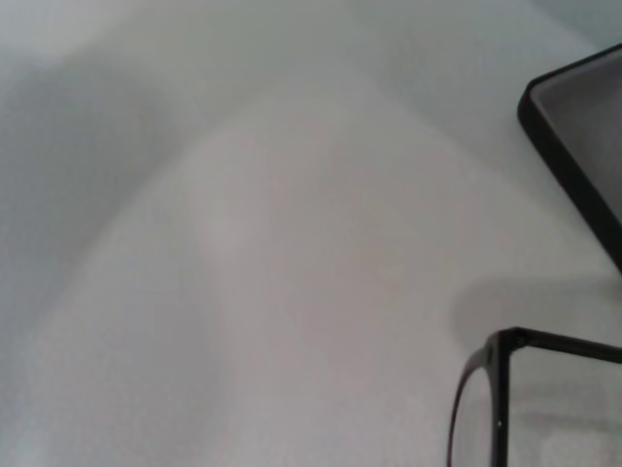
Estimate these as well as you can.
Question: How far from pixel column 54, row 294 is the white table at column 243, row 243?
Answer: 0.065 meters

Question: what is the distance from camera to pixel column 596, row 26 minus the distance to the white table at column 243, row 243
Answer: 0.031 meters

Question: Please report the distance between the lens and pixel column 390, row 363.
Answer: 0.194 meters

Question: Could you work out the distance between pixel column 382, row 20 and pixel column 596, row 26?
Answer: 0.085 meters

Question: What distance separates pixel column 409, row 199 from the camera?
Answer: 0.211 meters

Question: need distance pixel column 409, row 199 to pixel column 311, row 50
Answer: 0.072 meters

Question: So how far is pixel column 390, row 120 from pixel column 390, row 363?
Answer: 0.090 meters

